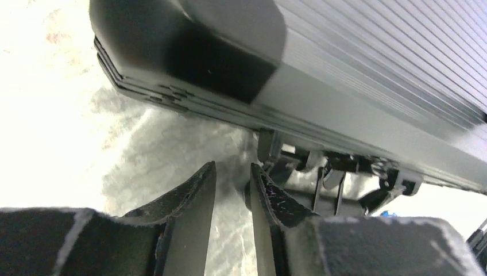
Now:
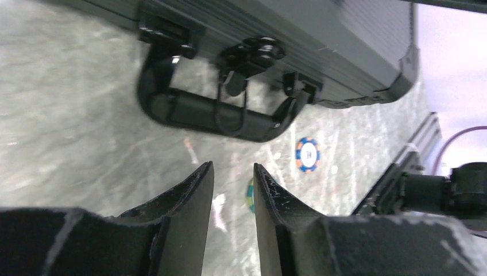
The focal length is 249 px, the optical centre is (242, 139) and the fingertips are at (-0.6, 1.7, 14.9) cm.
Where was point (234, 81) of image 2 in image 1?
[333, 176]
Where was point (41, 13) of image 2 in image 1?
[177, 120]
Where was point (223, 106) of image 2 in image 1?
[319, 199]
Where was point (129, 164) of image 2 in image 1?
[228, 250]
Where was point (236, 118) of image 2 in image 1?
[330, 209]
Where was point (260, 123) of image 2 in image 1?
[351, 211]
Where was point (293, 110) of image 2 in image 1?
[386, 201]
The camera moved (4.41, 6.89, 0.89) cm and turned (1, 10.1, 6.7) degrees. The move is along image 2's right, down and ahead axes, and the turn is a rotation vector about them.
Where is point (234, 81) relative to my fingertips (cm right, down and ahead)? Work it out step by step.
Match in image 1: (333, 176)
Lens distortion: small
Corrected for the turn = (333, 176) rotated by (-1, -10.1, -6.7) degrees = (290, 171)
Shift in y = 171 - 81 = 90 px
Pixels from centre = 171 - 139 = 32 px
Depth = (focal length * move down - pixels from centre * move ahead) / shift = (249 * 6.89 - 32 * 0.89) / 90 = (1715.61 - 28.48) / 90 = 1687.13 / 90 = 18.7 cm
Right of the camera = (x - centre x) * depth / focal length = (234 - 242) * 18.7 / 249 = -0.6 cm
Down from the camera = (y - centre y) * depth / focal length = (81 - 139) * 18.7 / 249 = -4.4 cm
From the fingertips = (right, down, depth) - fingertips = (-0.6, -4.4, 18.7) - (-0.6, 1.7, 14.9) = (0.0, -6.1, 3.8) cm
Between the fingers? no
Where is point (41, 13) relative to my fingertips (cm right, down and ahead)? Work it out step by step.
Match in image 1: (177, 120)
Lens distortion: small
Corrected for the turn = (177, 120) rotated by (-1, -10.1, -6.7) degrees = (126, 134)
Shift in y = 134 - 13 = 121 px
Pixels from centre = 134 - 139 = -5 px
Depth = (focal length * move down - pixels from centre * move ahead) / shift = (249 * 6.89 - (-5) * 0.89) / 121 = (1715.61 - (-4.45)) / 121 = 1720.06 / 121 = 14.2 cm
Right of the camera: about -11.7 cm
Down from the camera: about -7.3 cm
From the fingertips = (right, down, depth) - fingertips = (-11.7, -7.3, 14.2) - (-0.6, 1.7, 14.9) = (-11.1, -9.0, -0.7) cm
Between the fingers? no
